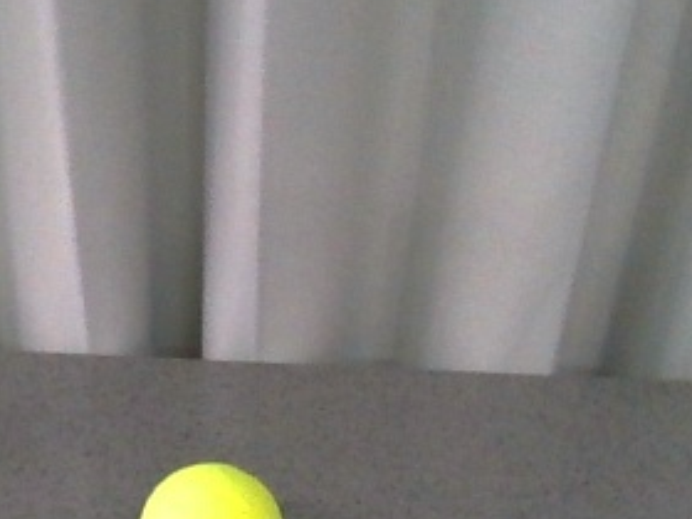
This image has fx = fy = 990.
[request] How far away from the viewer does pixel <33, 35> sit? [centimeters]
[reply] Its depth is about 54.6 centimeters.
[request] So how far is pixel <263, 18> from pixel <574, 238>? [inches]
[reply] 9.2 inches
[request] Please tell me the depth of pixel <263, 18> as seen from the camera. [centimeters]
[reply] Pixel <263, 18> sits about 54.2 centimeters away.
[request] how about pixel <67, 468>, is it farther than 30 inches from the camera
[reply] No.
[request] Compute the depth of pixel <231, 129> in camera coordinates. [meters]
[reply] Roughly 0.582 meters from the viewpoint.
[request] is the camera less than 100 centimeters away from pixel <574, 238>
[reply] Yes.
